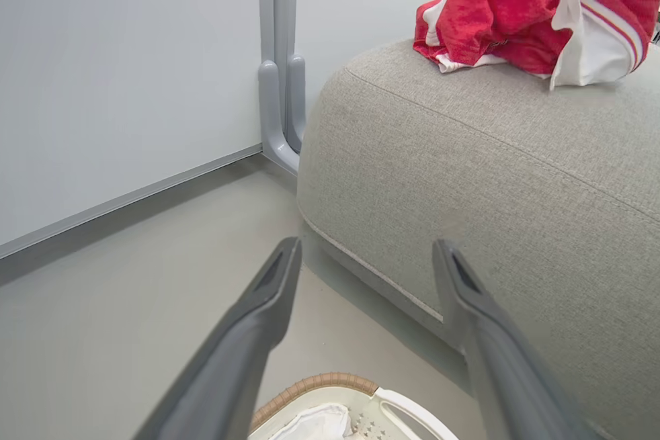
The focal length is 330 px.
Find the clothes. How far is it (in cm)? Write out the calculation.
Position in the image: (499, 30)
Edges: (413, 45), (650, 45)
Size in the image = 650 - 413 = 237 px
Physical size ≈ 24.0 cm
Distance from the camera = focal length × physical size / size in the image = 330 × 24.0 / 237 = 33.4 cm
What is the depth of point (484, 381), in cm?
6.9
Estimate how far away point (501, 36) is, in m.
0.333
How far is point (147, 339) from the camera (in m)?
0.430
